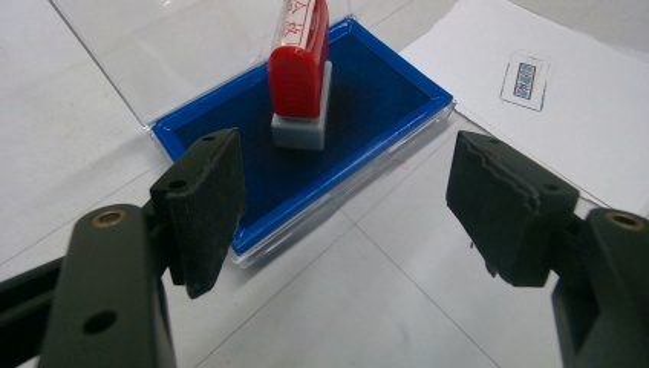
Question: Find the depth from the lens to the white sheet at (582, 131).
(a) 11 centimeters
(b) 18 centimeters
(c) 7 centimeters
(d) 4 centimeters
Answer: (b) 18 centimeters

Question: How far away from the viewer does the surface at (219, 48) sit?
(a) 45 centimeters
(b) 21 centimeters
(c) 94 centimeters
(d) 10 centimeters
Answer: (b) 21 centimeters

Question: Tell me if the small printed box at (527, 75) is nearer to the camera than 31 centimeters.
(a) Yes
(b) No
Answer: (a) Yes

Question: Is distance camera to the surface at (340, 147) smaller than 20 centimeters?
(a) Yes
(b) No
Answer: (a) Yes

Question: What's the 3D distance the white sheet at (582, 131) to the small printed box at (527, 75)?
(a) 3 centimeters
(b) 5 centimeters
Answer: (b) 5 centimeters

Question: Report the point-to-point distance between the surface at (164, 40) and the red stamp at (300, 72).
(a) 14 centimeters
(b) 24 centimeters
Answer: (a) 14 centimeters

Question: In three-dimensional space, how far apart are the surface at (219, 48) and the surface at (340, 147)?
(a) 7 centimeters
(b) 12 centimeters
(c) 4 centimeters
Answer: (b) 12 centimeters

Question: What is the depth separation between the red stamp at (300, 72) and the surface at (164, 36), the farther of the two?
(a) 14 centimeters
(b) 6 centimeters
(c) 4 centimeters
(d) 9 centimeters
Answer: (d) 9 centimeters

